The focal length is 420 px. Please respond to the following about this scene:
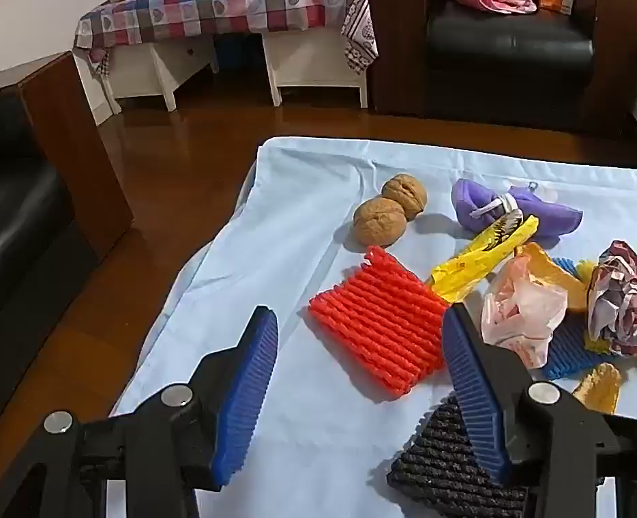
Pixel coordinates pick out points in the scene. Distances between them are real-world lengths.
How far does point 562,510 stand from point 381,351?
18.8cm

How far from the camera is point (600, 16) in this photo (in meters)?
0.899

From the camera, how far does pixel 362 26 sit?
119.0cm

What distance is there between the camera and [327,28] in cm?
128.9

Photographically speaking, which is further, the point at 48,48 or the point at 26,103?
the point at 48,48

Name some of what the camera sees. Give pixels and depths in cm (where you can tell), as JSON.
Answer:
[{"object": "checked-cloth side table", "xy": [230, 5], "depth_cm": 127.0}, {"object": "light blue cloth", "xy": [298, 183], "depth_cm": 36.6}, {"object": "black foam net", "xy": [455, 484]}, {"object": "yellow wrapper", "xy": [479, 258], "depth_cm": 25.1}, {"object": "purple glove", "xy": [551, 218], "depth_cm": 27.8}, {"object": "red foam net", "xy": [383, 327]}]

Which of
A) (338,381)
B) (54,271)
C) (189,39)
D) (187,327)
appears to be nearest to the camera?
(338,381)

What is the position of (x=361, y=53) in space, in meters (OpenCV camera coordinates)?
(0.133, -0.671, 1.258)

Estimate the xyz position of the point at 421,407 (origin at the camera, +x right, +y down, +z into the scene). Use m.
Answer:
(0.056, 0.086, 0.226)

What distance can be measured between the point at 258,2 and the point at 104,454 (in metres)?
1.489

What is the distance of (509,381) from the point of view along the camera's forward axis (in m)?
0.080

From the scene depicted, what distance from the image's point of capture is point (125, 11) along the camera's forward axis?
1.390 meters

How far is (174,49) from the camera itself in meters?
1.632

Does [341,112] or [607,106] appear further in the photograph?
[341,112]

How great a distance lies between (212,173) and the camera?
4.395 feet

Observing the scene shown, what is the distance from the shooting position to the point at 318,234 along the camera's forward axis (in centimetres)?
33.2

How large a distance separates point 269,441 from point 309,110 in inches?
58.26

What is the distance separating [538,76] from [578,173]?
1.025m
